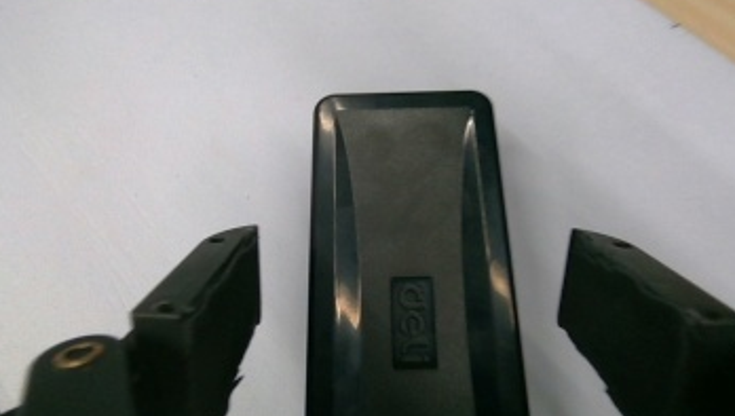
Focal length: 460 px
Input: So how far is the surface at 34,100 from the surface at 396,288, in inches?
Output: roughly 5.9 in
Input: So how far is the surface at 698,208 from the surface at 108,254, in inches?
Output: roughly 7.3 in
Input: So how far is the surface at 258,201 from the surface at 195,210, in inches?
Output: roughly 0.8 in
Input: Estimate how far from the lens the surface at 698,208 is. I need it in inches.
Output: roughly 5.6 in
